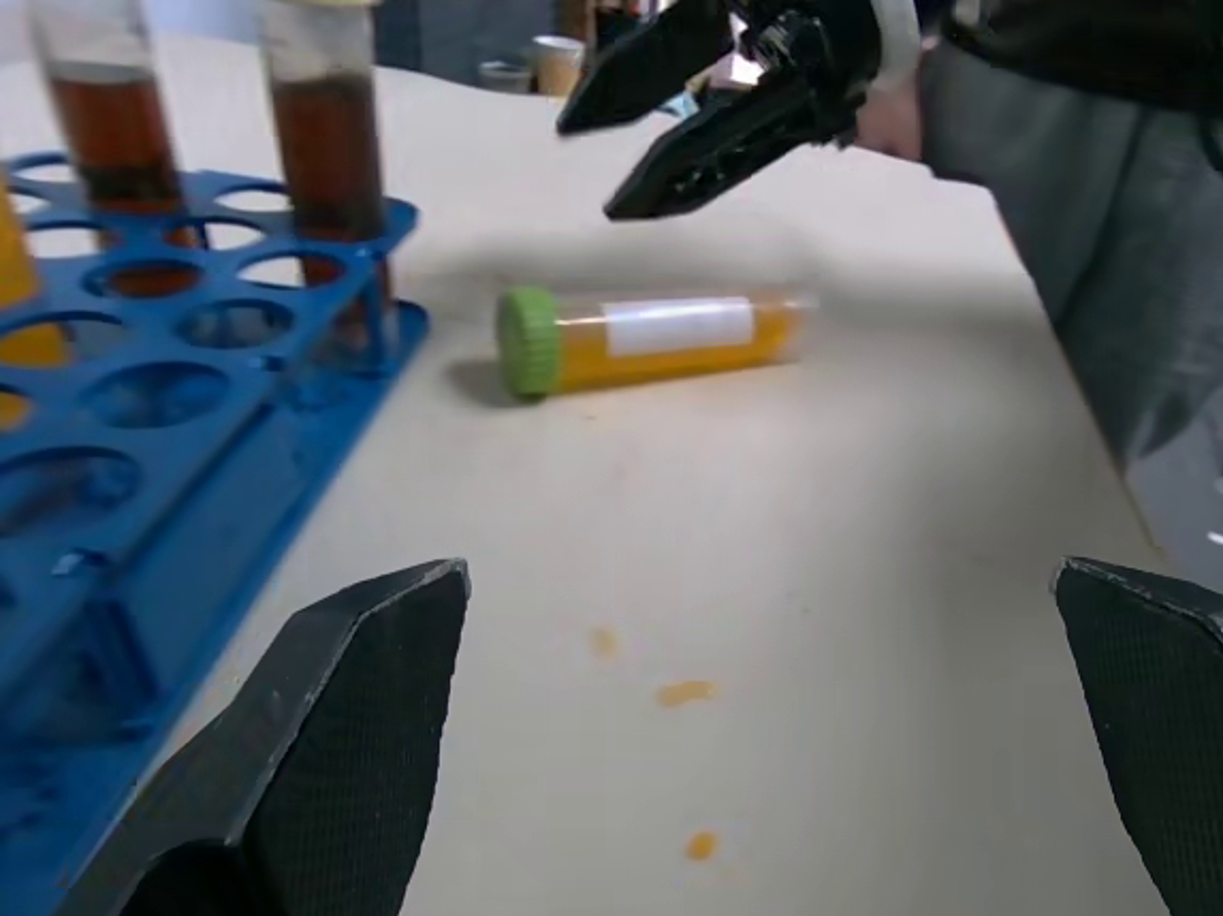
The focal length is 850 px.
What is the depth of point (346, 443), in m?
0.242
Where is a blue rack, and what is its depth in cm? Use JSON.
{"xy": [167, 460], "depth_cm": 16.1}
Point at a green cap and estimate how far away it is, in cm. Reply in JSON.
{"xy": [528, 310], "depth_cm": 26.1}
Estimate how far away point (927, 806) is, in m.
0.170
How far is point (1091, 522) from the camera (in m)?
0.265
